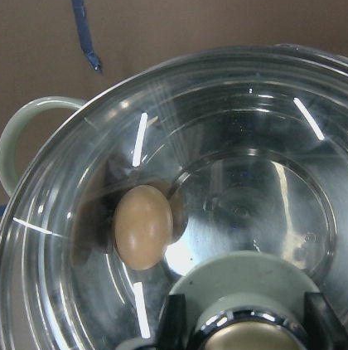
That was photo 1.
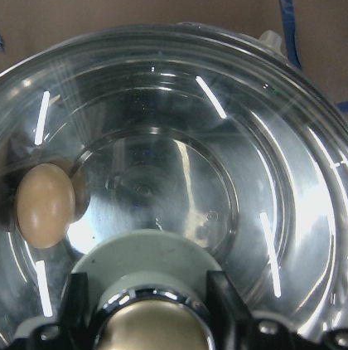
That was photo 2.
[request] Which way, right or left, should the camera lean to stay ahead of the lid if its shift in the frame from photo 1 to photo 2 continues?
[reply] Left
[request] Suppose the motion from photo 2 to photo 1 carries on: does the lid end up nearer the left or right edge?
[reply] Right
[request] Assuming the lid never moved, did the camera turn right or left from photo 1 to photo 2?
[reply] Right
